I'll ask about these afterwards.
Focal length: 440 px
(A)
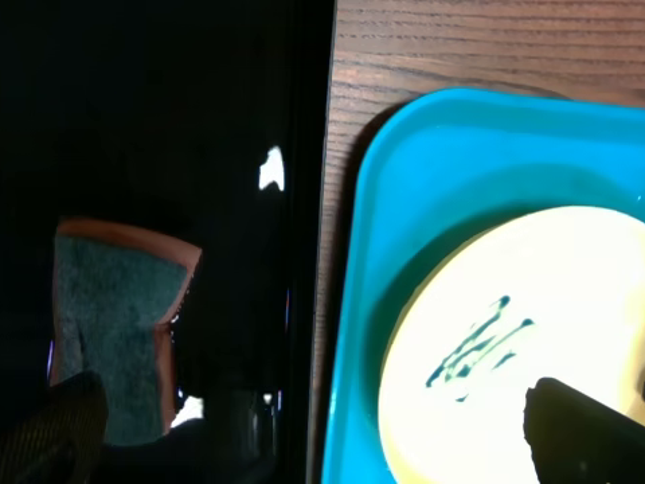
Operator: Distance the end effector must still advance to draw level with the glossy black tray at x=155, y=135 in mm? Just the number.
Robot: 117
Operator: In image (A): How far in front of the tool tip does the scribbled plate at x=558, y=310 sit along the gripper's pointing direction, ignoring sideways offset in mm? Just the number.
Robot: 127
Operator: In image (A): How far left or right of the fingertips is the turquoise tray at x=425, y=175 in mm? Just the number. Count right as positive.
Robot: 53
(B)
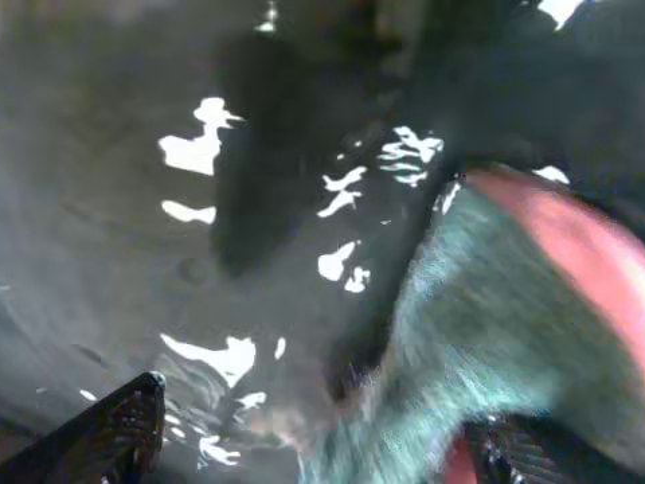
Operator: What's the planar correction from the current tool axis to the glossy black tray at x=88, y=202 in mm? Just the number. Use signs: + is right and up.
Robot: -55, 35
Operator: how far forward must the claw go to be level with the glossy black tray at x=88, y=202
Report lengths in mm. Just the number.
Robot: 28
